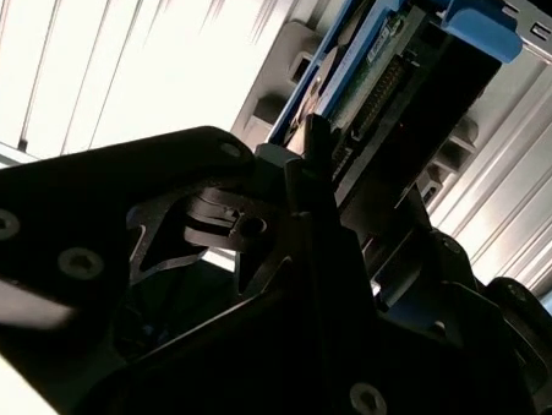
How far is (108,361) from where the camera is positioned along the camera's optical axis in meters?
0.071

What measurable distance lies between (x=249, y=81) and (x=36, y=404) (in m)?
0.407

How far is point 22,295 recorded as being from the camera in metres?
0.067

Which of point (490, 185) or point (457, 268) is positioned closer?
point (457, 268)

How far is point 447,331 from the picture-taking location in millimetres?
95

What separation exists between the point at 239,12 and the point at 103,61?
13.5cm

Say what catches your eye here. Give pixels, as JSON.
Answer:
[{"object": "disk", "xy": [389, 80]}]

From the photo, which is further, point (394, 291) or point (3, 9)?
point (3, 9)

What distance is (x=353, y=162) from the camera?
0.130 m

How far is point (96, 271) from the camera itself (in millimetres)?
73

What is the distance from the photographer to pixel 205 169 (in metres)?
0.102

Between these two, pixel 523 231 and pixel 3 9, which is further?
pixel 523 231

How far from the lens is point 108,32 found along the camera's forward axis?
43.8cm

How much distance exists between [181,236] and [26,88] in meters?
0.441

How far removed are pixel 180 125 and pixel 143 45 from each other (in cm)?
7.9

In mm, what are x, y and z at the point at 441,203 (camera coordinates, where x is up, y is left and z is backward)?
(4, -173, -494)

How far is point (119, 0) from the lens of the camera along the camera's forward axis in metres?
0.423

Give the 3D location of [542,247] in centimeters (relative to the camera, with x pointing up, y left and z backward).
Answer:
(-4.5, -29.4, -50.9)
